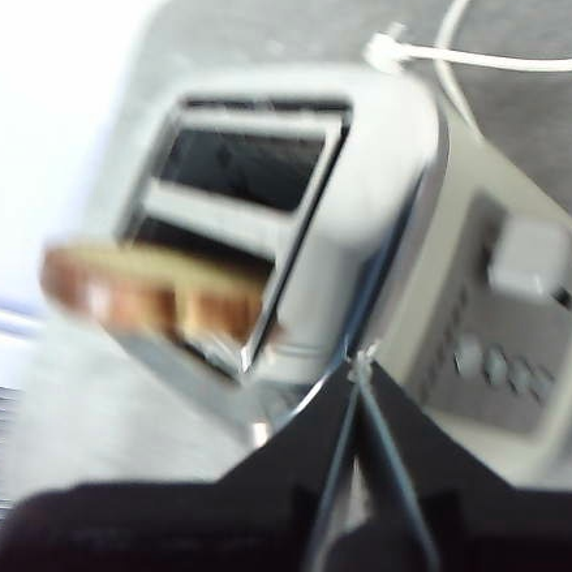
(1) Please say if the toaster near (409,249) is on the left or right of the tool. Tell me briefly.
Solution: Right, I think.
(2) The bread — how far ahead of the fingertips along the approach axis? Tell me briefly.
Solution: Around 0.078 m to go.
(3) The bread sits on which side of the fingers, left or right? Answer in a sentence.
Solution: For the bread, it's left.
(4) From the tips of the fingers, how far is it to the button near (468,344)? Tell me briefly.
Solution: About 0.105 m from the button near (468,344).
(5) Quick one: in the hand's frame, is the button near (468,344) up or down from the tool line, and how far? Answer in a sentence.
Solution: Go 0.043 m down.
